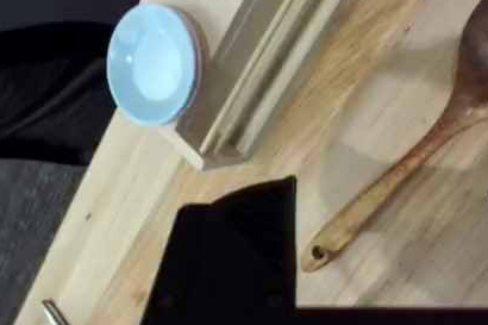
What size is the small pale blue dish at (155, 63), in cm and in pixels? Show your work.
Real size ≈ 7.7 cm
Edges: (154, 4), (154, 125)
Apparent size = 125 − 4 = 121 px
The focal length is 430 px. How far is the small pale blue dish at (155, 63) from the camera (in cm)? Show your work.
Distance = focal length × real size / apparent size = 430 × 7.7 / 121 = 27.4 cm
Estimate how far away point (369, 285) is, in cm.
29.4
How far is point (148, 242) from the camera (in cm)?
39.3
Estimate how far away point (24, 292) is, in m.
2.172
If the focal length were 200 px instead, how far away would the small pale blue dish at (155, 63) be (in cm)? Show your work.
Distance = focal length × real size / apparent size = 200 × 7.7 / 121 = 12.7 cm
